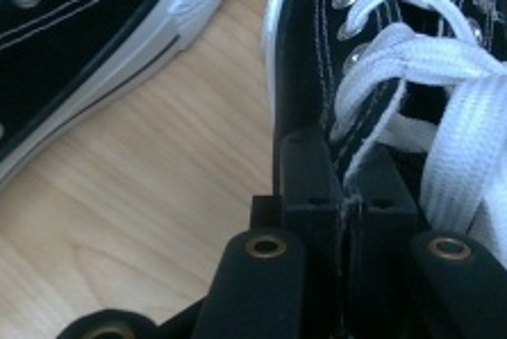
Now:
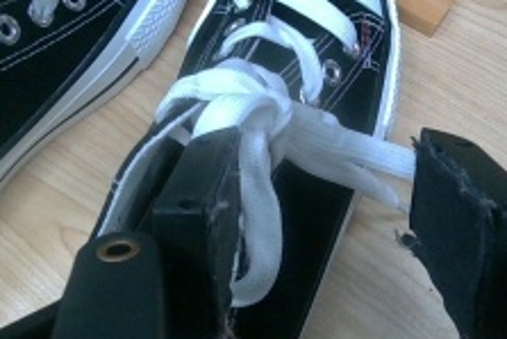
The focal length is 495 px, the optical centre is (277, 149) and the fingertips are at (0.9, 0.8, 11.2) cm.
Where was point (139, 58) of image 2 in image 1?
[181, 36]
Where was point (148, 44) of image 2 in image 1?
[193, 20]
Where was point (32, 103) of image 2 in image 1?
[50, 87]
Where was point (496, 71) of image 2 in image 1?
out of view
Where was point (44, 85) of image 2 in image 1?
[65, 64]
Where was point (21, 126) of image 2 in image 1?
[34, 116]
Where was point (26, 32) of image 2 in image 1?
out of view
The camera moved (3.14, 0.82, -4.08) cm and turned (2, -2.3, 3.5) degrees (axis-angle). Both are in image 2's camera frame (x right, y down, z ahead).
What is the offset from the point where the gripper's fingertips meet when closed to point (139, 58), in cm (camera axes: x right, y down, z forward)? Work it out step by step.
Same point in image 1: (181, 36)
Lens distortion: small
Without the rotation = (181, 36) rotated by (-2, 2.3, -3.5) degrees = (196, 60)
Shift in x = 196 − 139 = 57 px
Pixels from centre = 196 − 277 = -81 px
Depth = (focal length × move right − pixels from centre × move ahead) / shift = (495 × 3.14 − (-81) × (-4.08)) / 57 = (1554.3 − 330.48) / 57 = 1223.82 / 57 = 21.5 cm
Right of the camera = (x − centre x) × depth / focal length = (139 − 277) × 21.5 / 495 = -6.0 cm
Down from the camera = (y − centre y) × depth / focal length = (58 − 149) × 21.5 / 495 = -4.0 cm
Offset = (right, down, depth) − fingertips = (-6.0, -4.0, 21.5) − (0.9, 0.8, 11.2) = (-6.9, -4.8, 10.3) cm
Between the fingers? no
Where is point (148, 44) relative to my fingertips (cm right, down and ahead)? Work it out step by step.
Same point in image 1: (193, 20)
Lens distortion: small
Without the rotation = (193, 20) rotated by (-2, 2.3, -3.5) degrees = (207, 44)
Shift in x = 207 − 148 = 59 px
Pixels from centre = 207 − 277 = -70 px
Depth = (focal length × move right − pixels from centre × move ahead) / shift = (495 × 3.14 − (-70) × (-4.08)) / 59 = (1554.3 − 285.6) / 59 = 1268.7 / 59 = 21.5 cm
Right of the camera = (x − centre x) × depth / focal length = (148 − 277) × 21.5 / 495 = -5.6 cm
Down from the camera = (y − centre y) × depth / focal length = (44 − 149) × 21.5 / 495 = -4.6 cm
Offset = (right, down, depth) − fingertips = (-5.6, -4.6, 21.5) − (0.9, 0.8, 11.2) = (-6.5, -5.4, 10.3) cm
Between the fingers? no
